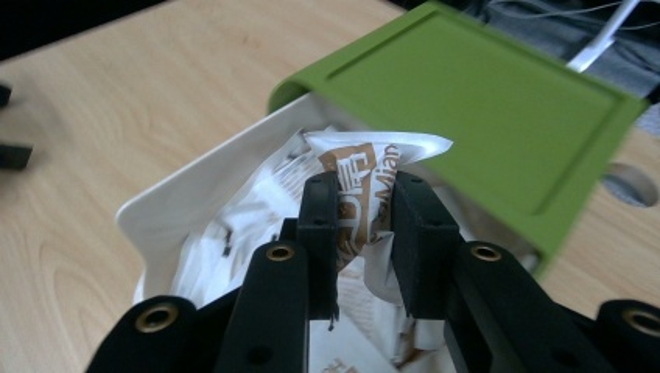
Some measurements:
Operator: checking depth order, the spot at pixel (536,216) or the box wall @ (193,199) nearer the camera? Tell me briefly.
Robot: Should be the spot at pixel (536,216).
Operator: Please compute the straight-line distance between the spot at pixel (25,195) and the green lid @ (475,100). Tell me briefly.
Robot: Somewhere around 34.2 centimetres.
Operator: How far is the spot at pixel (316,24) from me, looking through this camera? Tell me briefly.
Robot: Maybe 43.9 centimetres.
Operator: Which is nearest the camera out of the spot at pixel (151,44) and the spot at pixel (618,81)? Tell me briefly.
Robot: The spot at pixel (151,44).
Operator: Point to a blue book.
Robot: This image doesn't seem to have a blue book in it.
